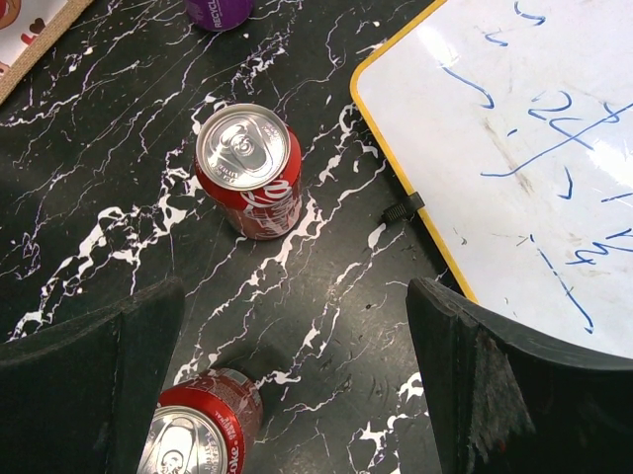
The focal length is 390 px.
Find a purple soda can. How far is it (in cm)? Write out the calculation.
Position in the image: (210, 19)
Edge pixels: (190, 15), (247, 15)
Span in the image = 247 - 190 = 57 px
Physical span ~ 5.1 cm
Distance = focal length * physical span / span in the image = 390 * 5.1 / 57 = 34.9 cm
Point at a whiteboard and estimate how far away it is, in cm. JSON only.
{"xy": [496, 104], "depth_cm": 27.7}
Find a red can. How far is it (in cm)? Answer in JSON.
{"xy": [247, 150], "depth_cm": 22.1}
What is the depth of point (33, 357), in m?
0.071
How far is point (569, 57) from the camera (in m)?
0.254
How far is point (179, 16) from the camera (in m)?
0.369
